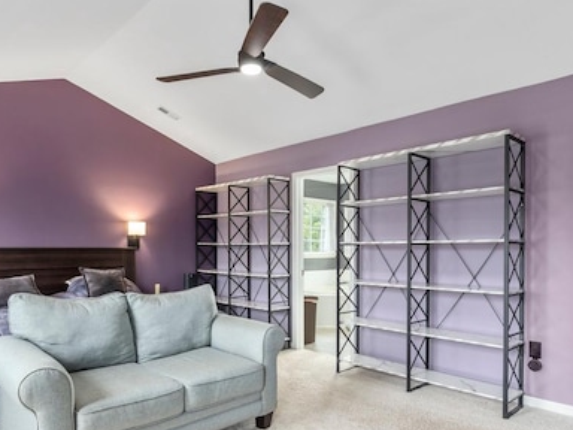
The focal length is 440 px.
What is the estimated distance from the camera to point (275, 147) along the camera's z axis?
18.6 ft

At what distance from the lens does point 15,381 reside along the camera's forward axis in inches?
77.3

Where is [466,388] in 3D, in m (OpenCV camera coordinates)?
(1.42, 1.38, 3.43)

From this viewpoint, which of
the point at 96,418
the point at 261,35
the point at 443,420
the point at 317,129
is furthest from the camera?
the point at 317,129

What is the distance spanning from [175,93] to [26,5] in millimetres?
1869

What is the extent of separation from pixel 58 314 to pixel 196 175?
155 inches

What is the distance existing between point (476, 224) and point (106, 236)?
4.20m

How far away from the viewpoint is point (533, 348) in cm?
348

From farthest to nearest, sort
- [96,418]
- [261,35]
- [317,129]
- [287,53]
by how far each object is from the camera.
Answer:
[317,129] → [287,53] → [261,35] → [96,418]

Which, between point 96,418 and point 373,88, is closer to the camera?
point 96,418

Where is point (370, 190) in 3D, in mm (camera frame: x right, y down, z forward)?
(880, -245, 4729)

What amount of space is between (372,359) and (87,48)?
13.7 feet

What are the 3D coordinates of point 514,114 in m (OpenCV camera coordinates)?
(1.83, -0.80, 3.72)

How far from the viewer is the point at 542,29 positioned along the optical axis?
3144mm

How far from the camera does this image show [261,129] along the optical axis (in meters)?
5.32

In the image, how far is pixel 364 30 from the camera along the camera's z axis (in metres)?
3.47

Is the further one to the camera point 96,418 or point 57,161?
point 57,161

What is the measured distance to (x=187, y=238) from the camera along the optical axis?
20.4 ft

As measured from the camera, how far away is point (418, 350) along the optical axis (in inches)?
165

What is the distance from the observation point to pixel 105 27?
12.9 feet

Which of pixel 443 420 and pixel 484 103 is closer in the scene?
pixel 443 420

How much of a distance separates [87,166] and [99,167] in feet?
0.48

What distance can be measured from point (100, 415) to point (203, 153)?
4701mm
